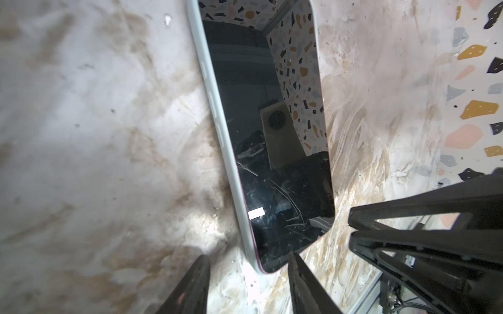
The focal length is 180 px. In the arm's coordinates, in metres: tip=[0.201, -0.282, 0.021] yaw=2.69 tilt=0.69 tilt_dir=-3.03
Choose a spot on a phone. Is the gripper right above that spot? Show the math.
Phone: at (250, 32)
Going straight down, the gripper lands at: (232, 253)
Gap right in the image ≈ 0.010 m
Gap up in the image ≈ 0.116 m
Image right, in the arm's axes = (cos(yaw), sin(yaw)) = (cos(2.69), sin(2.69)) = (-0.900, 0.436)
Image up, in the arm's axes = (-sin(yaw), cos(yaw)) = (-0.436, -0.900)
Move = gap right · image right + gap up · image up = 0.010 · (-0.900, 0.436) + 0.116 · (-0.436, -0.900) = (-0.060, -0.100) m
Goal = tip + move = (0.201, -0.282) + (-0.060, -0.100) = (0.141, -0.382) m
Length of the move = √((-0.060)² + (-0.100)²) = 0.117 m
Lined up (within 0.02 m)? 0.117 ≥ 0.02, so no
